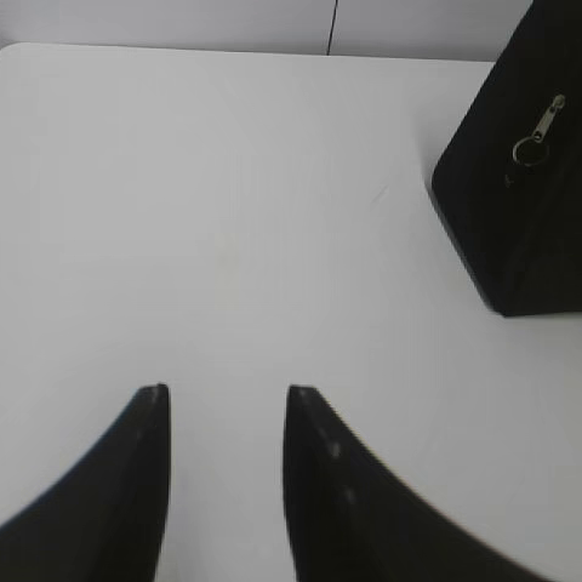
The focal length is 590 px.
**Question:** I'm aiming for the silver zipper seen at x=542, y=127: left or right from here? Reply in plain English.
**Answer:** With respect to the fingers, the silver zipper seen at x=542, y=127 is located on the right.

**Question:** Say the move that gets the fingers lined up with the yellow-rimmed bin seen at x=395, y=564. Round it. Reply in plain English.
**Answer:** I'd need a view that shows the yellow-rimmed bin, and this one doesn't.

